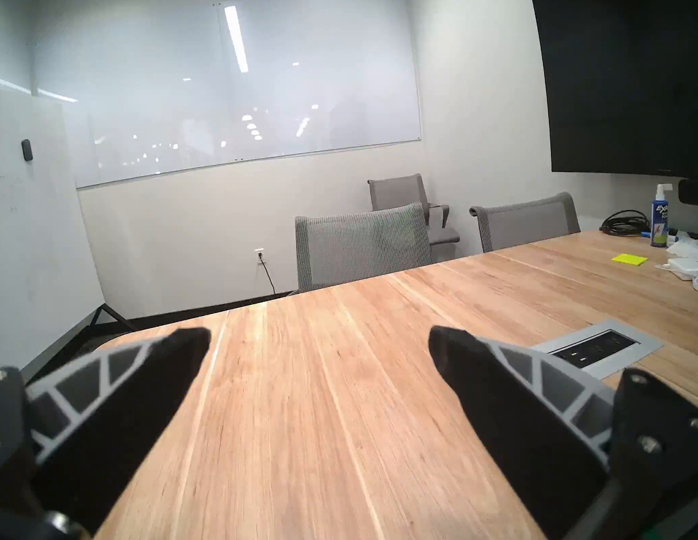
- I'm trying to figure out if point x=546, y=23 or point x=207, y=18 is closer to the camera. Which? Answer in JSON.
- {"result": "point x=546, y=23"}
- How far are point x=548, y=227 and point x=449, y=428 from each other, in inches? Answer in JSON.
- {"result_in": 41}
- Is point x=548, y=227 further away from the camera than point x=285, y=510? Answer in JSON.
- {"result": true}
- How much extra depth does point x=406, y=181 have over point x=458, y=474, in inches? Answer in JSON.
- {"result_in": 88}
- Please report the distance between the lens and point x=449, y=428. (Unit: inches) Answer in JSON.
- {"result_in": 16}
